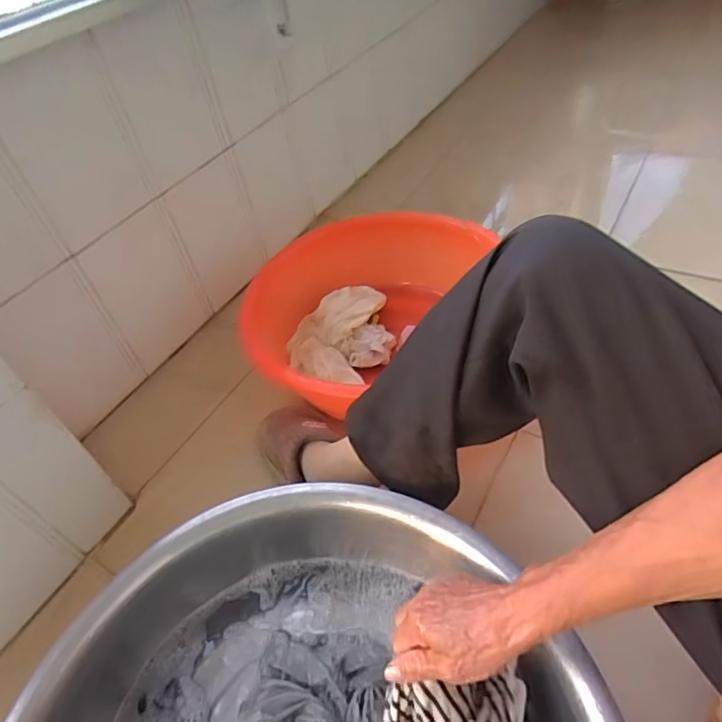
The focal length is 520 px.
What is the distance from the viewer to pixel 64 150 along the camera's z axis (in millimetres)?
856

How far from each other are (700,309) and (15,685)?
909 millimetres

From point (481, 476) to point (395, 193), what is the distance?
3.401ft

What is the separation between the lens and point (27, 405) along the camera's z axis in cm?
65.7

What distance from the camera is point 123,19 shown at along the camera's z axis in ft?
2.48

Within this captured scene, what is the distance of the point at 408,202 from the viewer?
1.63m

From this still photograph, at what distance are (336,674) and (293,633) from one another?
0.07 metres

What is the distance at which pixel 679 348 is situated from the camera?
417mm

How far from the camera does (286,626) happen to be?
2.127 feet

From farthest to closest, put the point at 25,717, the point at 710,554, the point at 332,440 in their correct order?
1. the point at 332,440
2. the point at 25,717
3. the point at 710,554

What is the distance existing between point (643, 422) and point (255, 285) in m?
0.77

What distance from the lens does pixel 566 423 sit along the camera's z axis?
459 mm

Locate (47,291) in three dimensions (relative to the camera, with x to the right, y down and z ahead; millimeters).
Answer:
(-479, -106, 786)

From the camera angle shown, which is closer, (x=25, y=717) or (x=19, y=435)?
(x=25, y=717)

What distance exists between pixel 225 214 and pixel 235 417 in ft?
1.72

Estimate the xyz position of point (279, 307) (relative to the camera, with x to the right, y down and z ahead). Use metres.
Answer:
(-0.167, -0.110, 1.060)

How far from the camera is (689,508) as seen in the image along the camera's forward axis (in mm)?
378

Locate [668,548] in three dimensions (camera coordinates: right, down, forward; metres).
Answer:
(0.216, 0.131, 0.381)

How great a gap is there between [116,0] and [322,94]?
2.193 feet

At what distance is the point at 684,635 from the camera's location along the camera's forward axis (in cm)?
43.6

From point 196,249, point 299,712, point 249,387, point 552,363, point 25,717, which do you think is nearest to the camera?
point 552,363

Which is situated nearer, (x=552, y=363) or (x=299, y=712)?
(x=552, y=363)

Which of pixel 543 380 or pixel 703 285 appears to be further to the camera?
pixel 703 285
